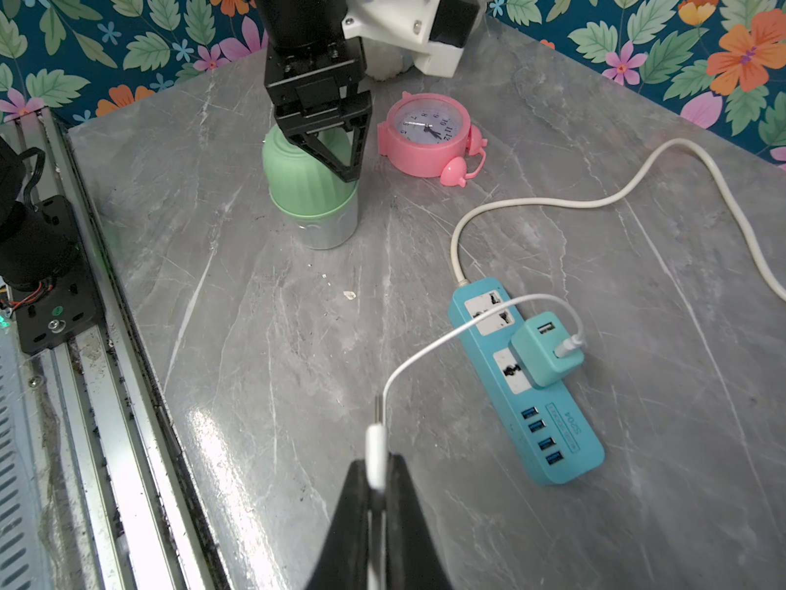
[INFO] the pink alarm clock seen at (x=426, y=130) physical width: 0.14 meters
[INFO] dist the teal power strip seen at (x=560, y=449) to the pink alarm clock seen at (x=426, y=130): 0.35 meters
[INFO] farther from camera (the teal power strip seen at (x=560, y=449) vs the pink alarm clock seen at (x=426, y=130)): the pink alarm clock
